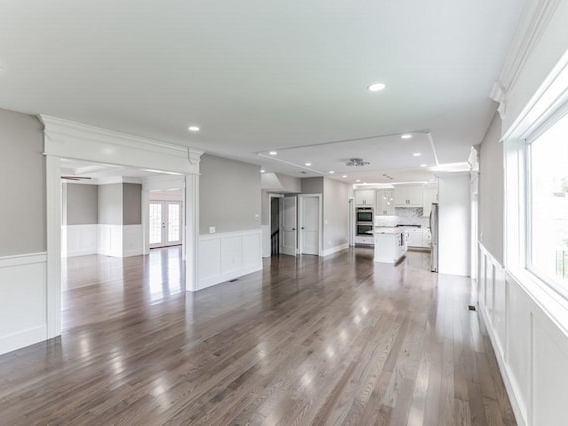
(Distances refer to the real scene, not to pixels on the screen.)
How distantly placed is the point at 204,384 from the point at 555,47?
305 cm

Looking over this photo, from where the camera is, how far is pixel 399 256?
8771 mm

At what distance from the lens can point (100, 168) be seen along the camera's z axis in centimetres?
751

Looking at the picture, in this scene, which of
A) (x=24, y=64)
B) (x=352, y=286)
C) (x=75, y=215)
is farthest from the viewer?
(x=75, y=215)

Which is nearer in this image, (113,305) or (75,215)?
(113,305)

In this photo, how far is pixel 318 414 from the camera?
209 centimetres

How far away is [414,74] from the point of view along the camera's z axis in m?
2.28

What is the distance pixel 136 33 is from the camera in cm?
174

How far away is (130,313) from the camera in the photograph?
4.11 metres

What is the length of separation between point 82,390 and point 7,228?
1.91 m

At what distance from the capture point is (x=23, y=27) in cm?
169

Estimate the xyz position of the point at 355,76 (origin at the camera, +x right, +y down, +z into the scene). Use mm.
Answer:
(557, -1065, 2307)

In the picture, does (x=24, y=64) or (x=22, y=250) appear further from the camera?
(x=22, y=250)

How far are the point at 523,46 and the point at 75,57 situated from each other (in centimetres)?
284

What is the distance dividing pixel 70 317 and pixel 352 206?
9923mm

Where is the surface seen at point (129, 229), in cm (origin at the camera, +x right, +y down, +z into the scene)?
(-490, 52, 924)

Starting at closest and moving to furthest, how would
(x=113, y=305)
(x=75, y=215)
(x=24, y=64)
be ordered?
(x=24, y=64), (x=113, y=305), (x=75, y=215)

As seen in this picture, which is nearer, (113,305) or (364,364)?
(364,364)

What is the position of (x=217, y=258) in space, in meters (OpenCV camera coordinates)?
(-1.30, 0.89, 5.74)

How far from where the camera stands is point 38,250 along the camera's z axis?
3246 mm

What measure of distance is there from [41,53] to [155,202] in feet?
33.0

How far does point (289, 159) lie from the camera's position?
6014 mm

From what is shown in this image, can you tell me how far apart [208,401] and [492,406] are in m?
2.12
